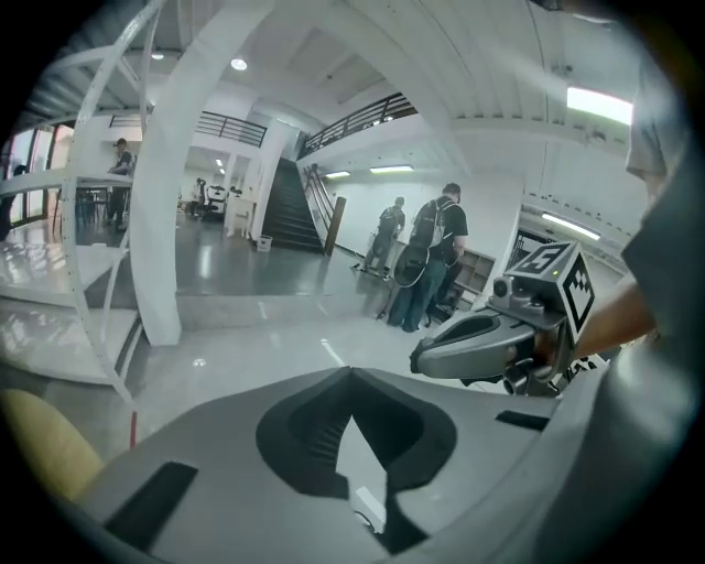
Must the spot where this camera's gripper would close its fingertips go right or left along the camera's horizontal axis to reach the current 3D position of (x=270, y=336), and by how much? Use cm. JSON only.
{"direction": "left", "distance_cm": 68.1}

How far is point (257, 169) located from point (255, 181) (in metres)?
0.50

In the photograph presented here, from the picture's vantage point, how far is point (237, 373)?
2.755ft

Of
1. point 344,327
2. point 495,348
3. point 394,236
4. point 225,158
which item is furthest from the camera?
point 225,158

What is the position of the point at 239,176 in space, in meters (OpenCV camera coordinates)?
(-3.874, -3.622, 4.553)

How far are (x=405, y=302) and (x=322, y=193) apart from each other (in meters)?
3.59

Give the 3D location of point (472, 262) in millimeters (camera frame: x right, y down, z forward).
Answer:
(2045, -312, 2453)

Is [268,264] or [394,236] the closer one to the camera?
[268,264]

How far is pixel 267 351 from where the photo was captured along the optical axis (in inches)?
43.42

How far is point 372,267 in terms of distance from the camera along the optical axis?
11.282 feet

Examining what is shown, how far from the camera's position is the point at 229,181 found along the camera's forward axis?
166.28 inches

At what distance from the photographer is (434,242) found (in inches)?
61.24

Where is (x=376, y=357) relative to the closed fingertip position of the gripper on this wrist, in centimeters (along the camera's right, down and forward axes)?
(21.6, 64.3, 131.3)

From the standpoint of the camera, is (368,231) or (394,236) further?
(368,231)

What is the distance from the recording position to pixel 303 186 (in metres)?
4.60

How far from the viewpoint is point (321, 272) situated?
7.559 feet

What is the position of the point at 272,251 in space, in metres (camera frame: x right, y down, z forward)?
(-1.301, -0.486, 2.571)

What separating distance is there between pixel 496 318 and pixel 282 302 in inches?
57.48

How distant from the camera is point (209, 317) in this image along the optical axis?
3.400ft

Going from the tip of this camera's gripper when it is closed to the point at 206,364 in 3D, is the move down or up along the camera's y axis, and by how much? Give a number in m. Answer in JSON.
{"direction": "down", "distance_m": 0.478}

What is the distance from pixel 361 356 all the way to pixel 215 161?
23.989 ft

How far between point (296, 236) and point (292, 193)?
5.401 ft

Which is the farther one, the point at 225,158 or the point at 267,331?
the point at 225,158

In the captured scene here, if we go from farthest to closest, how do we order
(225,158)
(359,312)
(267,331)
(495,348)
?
(225,158) > (359,312) > (267,331) > (495,348)

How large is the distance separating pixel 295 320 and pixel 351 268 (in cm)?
180.3

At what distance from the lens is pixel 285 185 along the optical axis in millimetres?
4092

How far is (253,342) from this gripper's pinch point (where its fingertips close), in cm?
135.3
